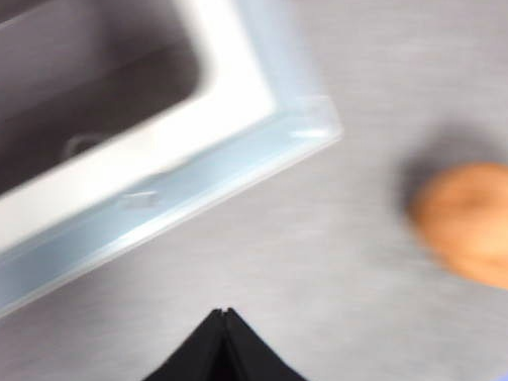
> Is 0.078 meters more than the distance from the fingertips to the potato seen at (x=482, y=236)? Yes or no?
No.
